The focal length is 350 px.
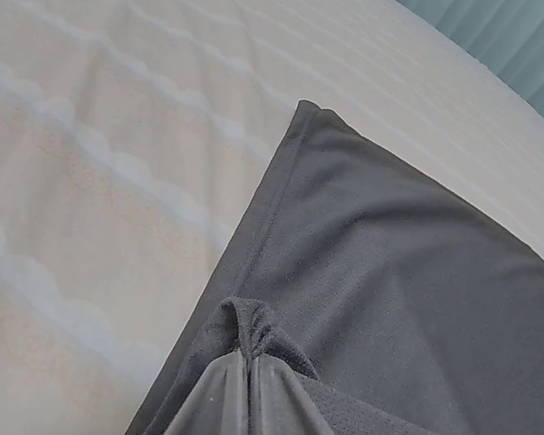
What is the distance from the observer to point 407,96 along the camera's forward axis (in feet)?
1.410

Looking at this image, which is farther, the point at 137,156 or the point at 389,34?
the point at 389,34

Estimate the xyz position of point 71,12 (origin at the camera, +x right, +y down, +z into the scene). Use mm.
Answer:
(-162, -165, 225)

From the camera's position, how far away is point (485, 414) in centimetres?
17.9

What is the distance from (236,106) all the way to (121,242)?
140 mm

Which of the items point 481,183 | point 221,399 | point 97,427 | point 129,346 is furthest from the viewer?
point 481,183

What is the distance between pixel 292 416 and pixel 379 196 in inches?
7.85

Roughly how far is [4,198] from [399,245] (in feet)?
0.762

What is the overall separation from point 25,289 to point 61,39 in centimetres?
18.6

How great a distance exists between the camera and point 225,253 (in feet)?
0.565

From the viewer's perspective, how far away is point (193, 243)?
0.168 metres

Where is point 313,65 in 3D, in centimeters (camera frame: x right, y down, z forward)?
(4.6, -16.2, 35.1)

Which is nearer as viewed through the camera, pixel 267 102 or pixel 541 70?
pixel 267 102

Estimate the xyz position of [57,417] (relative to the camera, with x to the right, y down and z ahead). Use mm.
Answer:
(-75, 73, 102)

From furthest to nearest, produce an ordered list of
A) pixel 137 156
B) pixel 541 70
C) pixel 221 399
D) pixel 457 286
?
pixel 541 70
pixel 457 286
pixel 137 156
pixel 221 399

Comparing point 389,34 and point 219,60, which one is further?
point 389,34

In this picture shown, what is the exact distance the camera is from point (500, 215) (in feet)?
1.147

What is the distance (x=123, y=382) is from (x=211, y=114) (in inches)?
6.83

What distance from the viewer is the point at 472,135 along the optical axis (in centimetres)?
46.6

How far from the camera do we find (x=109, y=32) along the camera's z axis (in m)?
0.230

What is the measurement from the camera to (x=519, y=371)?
21.6 cm

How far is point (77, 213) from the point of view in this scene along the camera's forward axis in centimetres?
14.7

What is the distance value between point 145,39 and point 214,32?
0.267ft
